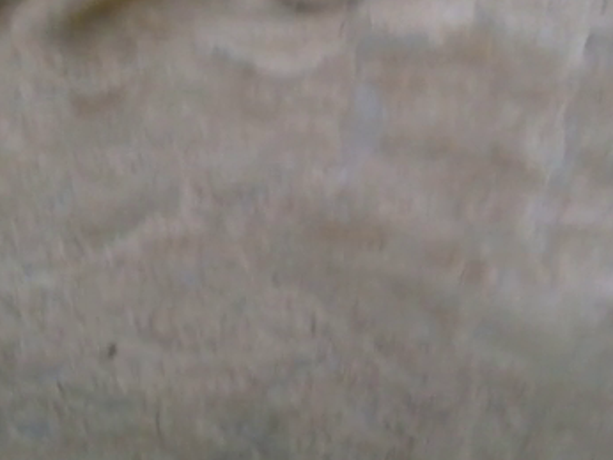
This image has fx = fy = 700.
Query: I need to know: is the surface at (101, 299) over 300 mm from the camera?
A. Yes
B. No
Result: B. No
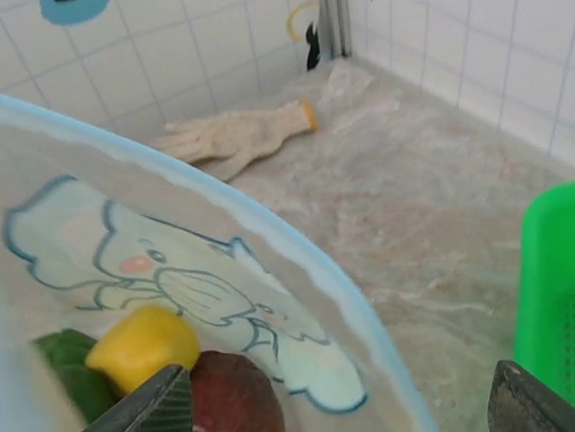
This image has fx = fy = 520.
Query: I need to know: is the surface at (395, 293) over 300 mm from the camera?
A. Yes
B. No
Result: A. Yes
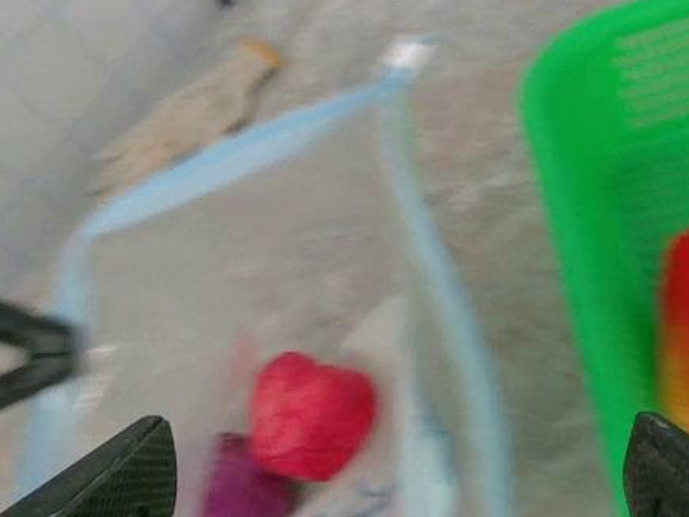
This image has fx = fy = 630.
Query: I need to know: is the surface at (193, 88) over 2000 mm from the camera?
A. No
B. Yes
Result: A. No
